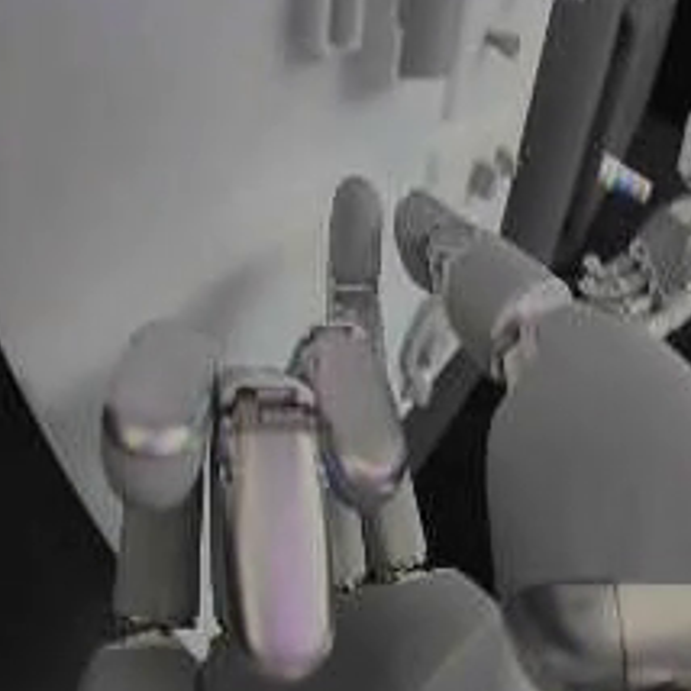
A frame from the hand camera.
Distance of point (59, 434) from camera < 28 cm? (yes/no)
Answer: Yes
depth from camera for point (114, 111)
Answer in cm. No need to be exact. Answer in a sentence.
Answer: Point (114, 111) is at a depth of 10 cm.
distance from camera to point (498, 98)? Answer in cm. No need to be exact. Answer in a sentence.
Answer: Relative to the camera, point (498, 98) sits at a depth of 26 cm.
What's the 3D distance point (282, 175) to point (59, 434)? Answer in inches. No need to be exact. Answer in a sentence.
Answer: The real-world distance between point (282, 175) and point (59, 434) is approximately 4 in.
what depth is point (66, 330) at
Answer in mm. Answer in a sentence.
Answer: From the lens, point (66, 330) is about 111 mm away.
